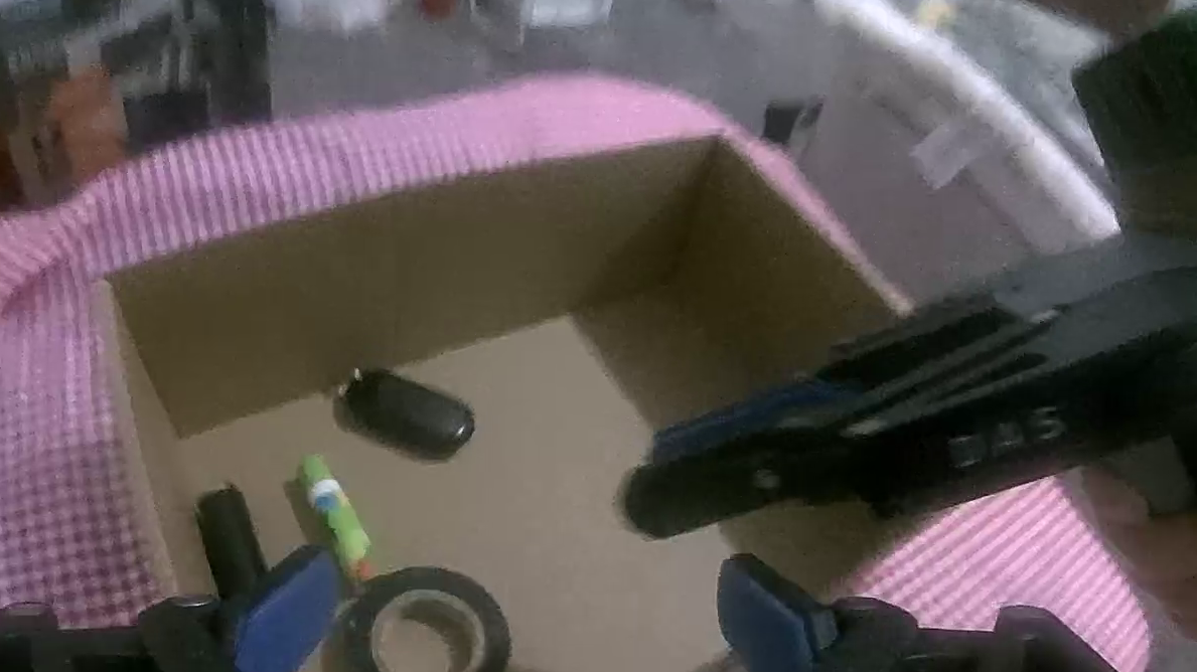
1. What's the minimum gripper opening that fits around the black key fob?
A: 3.4 centimeters
B: 2.2 centimeters
C: 5.2 centimeters
A
2. Can you estimate how far the cardboard box located at (423, 247) is from the black tube located at (233, 539)?
A: 24.0 centimeters
B: 40.1 centimeters
C: 66.8 centimeters
D: 14.4 centimeters
D
3. What is the depth value of the black tube?
A: 17.7 centimeters
B: 28.0 centimeters
B
4. Report the depth value at the pink checked cloth.
A: 30.7 centimeters
B: 14.0 centimeters
A
5. Which of these two is further from the camera: the cardboard box, the black tape roll?
A: the black tape roll
B: the cardboard box
B
